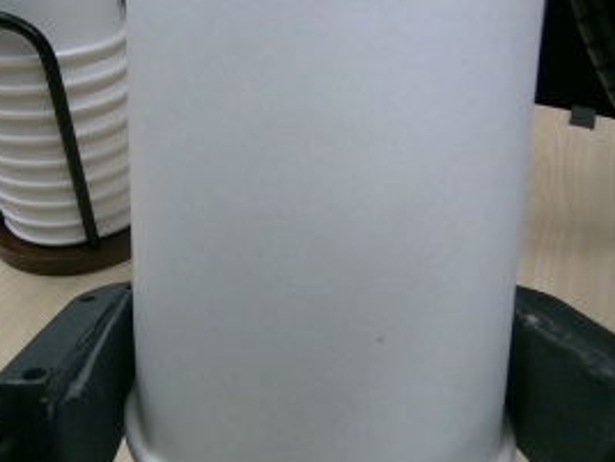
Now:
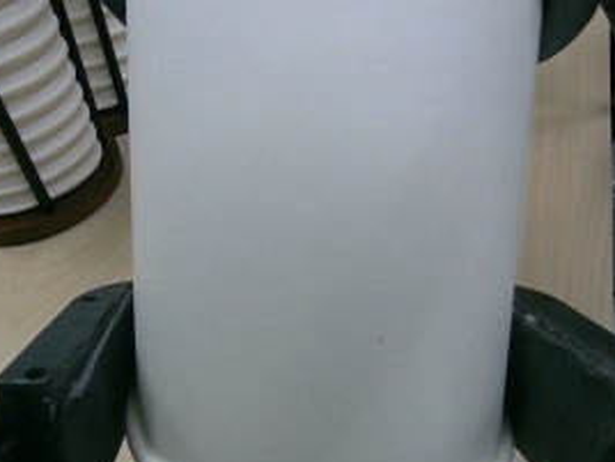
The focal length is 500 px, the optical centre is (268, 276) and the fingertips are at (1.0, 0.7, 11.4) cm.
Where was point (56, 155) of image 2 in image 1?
[113, 196]
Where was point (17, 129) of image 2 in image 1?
[83, 169]
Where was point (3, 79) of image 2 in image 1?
[82, 122]
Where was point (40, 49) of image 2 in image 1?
[118, 100]
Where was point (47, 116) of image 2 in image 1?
[113, 159]
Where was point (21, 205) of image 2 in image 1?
[70, 239]
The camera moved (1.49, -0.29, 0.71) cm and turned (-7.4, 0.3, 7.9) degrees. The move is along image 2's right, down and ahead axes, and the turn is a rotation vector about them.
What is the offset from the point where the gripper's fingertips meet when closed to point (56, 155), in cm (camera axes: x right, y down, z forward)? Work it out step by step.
Match in image 1: (113, 196)
Lens distortion: small
Corrected for the turn = (113, 196) rotated by (7.4, -0.3, -7.9) degrees = (92, 151)
Parallax in x = 92 - 56 = 36 px
Pixels from centre = 92 - 268 = -176 px
Depth = (focal length * move right - pixels from centre * move ahead) / parallax = (500 * 1.49 - (-176) * 0.71) / 36 = (745 - (-124.96)) / 36 = 869.96 / 36 = 24.2 cm
Right of the camera = (x - centre x) * depth / focal length = (56 - 268) * 24.2 / 500 = -10.3 cm
Down from the camera = (y - centre y) * depth / focal length = (155 - 276) * 24.2 / 500 = -5.9 cm
Offset = (right, down, depth) - fingertips = (-10.3, -5.9, 24.2) - (1.0, 0.7, 11.4) = (-11.3, -6.6, 12.8) cm
Between the fingers? no
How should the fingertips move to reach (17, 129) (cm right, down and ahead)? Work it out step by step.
Match in image 1: (83, 169)
Lens distortion: small
Corrected for the turn = (83, 169) rotated by (7.4, -0.3, -7.9) degrees = (56, 127)
Parallax in x = 56 - 17 = 39 px
Pixels from centre = 56 - 268 = -212 px
Depth = (focal length * move right - pixels from centre * move ahead) / parallax = (500 * 1.49 - (-212) * 0.71) / 39 = (745 - (-150.52)) / 39 = 895.52 / 39 = 23.0 cm
Right of the camera: about -11.7 cm
Down from the camera: about -6.8 cm
Offset = (right, down, depth) - fingertips = (-11.7, -6.8, 23.0) - (1.0, 0.7, 11.4) = (-12.7, -7.5, 11.6) cm
Between the fingers? no
